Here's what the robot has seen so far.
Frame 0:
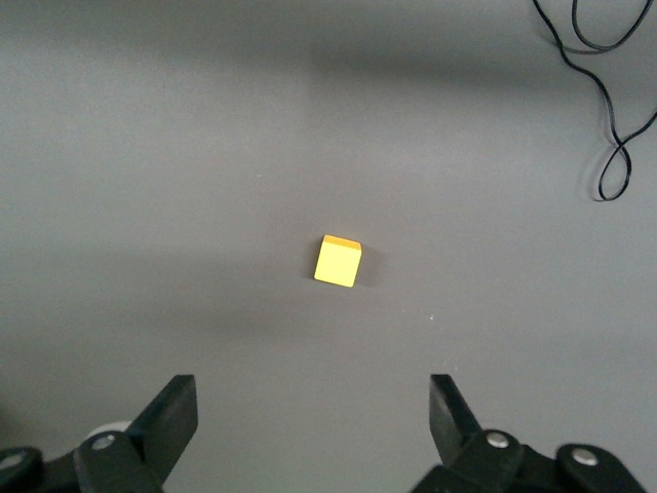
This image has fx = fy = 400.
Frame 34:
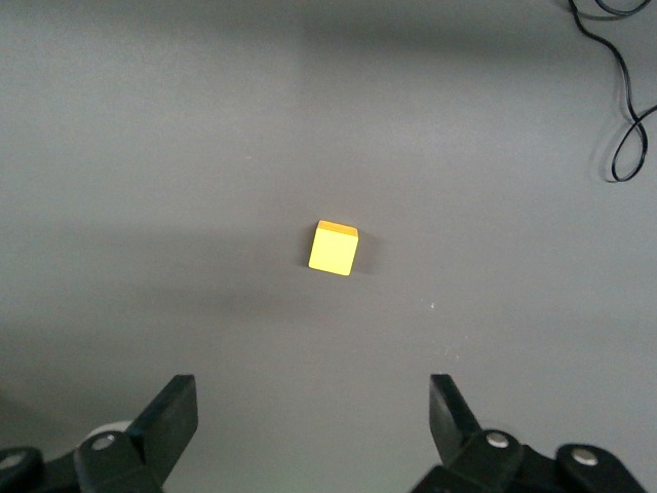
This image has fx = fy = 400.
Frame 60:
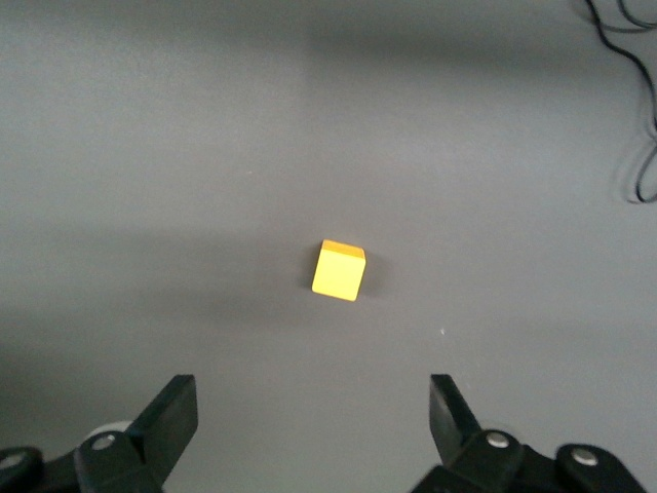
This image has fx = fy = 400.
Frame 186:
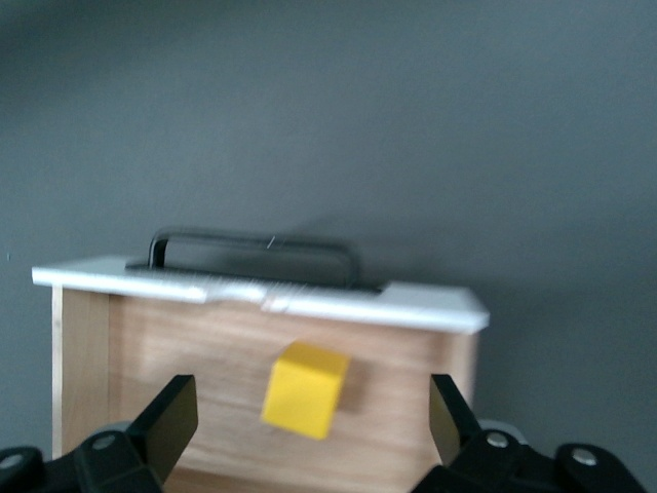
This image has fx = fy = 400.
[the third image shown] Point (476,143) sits 45.3 cm from the camera.
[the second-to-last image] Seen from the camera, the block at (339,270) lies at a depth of 43.8 cm.
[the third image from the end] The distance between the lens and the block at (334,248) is 47.0 cm.
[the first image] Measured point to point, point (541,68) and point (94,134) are 58.5 cm apart.
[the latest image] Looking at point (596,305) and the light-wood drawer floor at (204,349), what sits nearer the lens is the light-wood drawer floor at (204,349).
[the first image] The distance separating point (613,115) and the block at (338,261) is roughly 39.9 cm.
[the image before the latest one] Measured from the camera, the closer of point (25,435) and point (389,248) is point (389,248).
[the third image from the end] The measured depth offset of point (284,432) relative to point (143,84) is 12.5 cm.
